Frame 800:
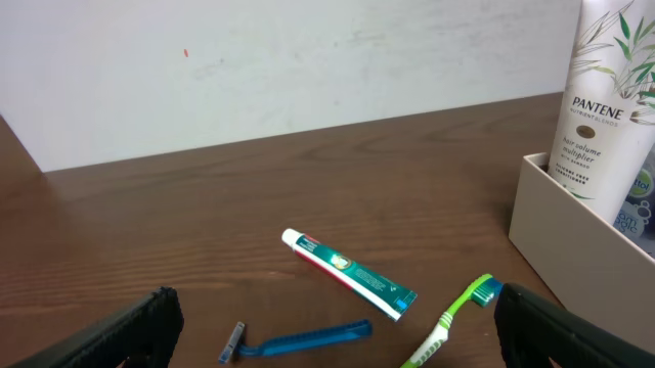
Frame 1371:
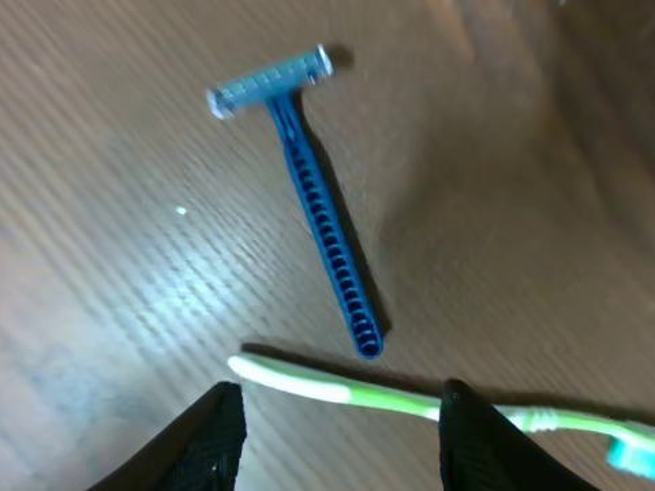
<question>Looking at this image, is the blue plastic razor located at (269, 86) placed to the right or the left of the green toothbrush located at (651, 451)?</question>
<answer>left</answer>
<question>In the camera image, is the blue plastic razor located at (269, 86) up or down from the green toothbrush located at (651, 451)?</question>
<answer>up</answer>
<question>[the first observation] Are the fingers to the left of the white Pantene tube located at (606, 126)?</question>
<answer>yes</answer>
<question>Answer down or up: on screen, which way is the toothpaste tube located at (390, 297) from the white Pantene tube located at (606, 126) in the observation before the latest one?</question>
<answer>down</answer>
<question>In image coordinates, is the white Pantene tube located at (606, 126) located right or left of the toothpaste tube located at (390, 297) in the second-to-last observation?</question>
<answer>right</answer>
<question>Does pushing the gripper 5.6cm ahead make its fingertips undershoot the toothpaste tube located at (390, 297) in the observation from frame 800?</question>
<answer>yes</answer>
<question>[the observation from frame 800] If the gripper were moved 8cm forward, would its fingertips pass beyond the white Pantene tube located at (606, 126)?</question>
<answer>no</answer>
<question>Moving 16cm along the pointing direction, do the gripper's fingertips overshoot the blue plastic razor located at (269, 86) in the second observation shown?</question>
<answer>yes</answer>
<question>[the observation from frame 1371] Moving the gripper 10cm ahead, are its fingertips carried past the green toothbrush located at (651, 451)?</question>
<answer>yes</answer>
